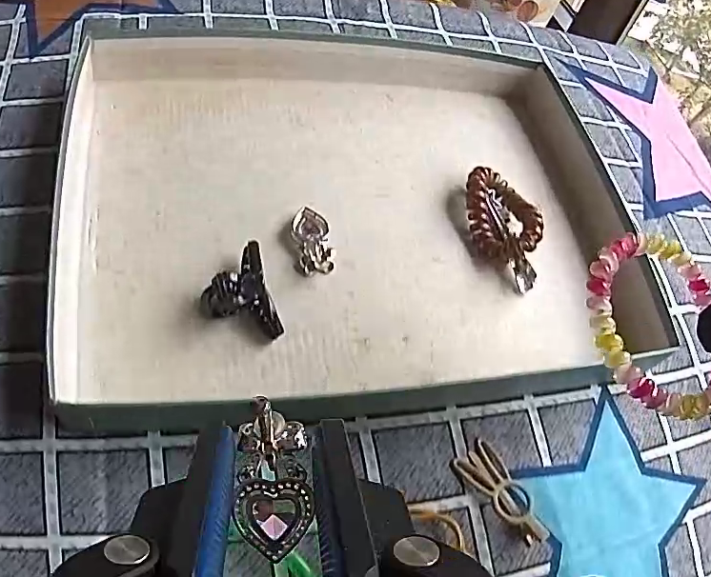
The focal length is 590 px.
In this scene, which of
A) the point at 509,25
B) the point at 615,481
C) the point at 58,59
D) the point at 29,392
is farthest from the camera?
the point at 509,25

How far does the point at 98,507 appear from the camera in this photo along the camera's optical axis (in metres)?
0.197

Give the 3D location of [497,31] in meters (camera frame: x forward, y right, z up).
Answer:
(0.426, 0.118, 0.201)

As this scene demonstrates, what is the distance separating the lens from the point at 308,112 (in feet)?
1.063

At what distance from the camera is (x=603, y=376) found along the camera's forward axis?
0.270m

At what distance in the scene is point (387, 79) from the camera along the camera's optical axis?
35.2 centimetres

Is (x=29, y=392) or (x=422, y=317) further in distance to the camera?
(x=422, y=317)

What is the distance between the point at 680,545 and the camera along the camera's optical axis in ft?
0.833

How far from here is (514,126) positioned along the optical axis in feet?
1.210

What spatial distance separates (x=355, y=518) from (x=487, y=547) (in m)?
0.171

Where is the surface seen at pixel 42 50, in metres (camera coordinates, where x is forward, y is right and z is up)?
(0.305, -0.189, 0.149)

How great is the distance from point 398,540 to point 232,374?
165 millimetres

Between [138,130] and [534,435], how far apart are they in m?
0.252

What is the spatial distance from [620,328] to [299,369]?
186 millimetres

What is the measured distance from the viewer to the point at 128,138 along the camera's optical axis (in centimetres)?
28.5

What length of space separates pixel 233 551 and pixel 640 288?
24.4 cm

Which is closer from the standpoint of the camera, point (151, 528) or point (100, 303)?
point (151, 528)

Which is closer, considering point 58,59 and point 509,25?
point 58,59

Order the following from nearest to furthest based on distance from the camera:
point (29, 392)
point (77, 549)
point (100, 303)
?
point (77, 549) < point (29, 392) < point (100, 303)

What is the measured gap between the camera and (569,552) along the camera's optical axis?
0.238 m

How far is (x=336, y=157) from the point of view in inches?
12.25

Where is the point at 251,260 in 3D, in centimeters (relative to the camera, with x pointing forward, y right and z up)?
(24.8, -4.4, 1.2)
